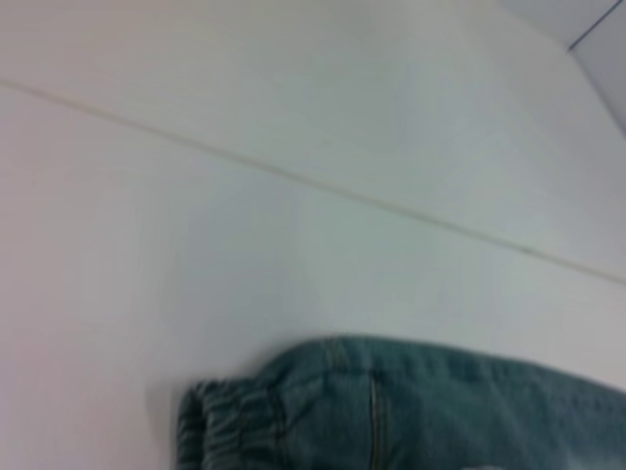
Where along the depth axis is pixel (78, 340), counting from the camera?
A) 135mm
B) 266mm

B

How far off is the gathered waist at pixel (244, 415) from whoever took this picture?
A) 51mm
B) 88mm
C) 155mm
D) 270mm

D

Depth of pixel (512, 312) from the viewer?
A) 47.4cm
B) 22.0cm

A

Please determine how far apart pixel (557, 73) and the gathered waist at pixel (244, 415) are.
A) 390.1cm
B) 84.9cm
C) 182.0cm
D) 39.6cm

B

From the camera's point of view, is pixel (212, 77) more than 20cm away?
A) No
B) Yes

B

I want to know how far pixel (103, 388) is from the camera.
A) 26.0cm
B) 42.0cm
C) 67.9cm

A

